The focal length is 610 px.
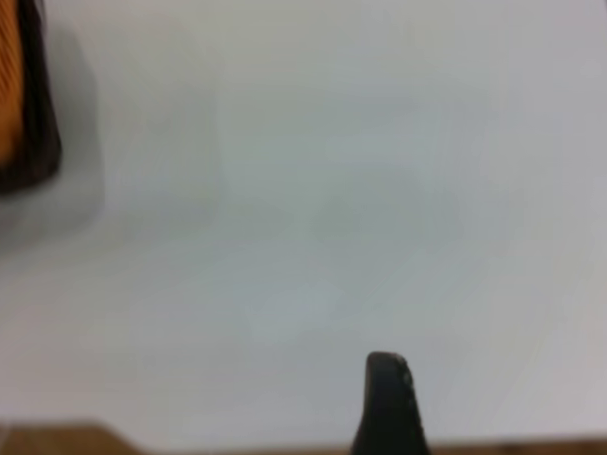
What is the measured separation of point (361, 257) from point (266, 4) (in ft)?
0.808

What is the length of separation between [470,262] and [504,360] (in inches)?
3.03

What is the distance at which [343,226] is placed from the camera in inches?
19.19

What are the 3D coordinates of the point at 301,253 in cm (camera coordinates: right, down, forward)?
(-0.2, 2.1, 48.0)

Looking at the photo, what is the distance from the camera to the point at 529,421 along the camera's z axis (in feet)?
1.442

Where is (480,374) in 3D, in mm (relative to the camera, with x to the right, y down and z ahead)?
(129, 108, 451)

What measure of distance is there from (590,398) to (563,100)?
24.3 cm

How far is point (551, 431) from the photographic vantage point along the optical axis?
0.437 m

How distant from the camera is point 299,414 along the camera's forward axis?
1.447 ft

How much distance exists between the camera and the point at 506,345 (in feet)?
1.502

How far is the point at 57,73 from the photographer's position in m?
0.525

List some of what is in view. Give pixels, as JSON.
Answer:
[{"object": "black basket", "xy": [38, 134]}]

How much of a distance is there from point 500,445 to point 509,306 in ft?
0.331

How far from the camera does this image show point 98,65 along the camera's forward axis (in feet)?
1.733

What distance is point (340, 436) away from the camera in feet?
1.431
